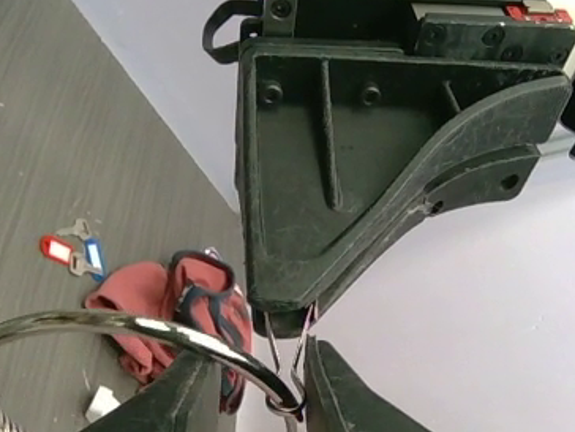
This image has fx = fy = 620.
> Using depth, how far is the spot at [19, 361] from the spot at [195, 76] (mm)?
518
> Is it the case that the spot at [106, 407] lies farther from the camera than the spot at [428, 329]? (yes/no)
No.
> If I'm looking through this camera, how far away is the spot at [195, 76] (mm)?
930
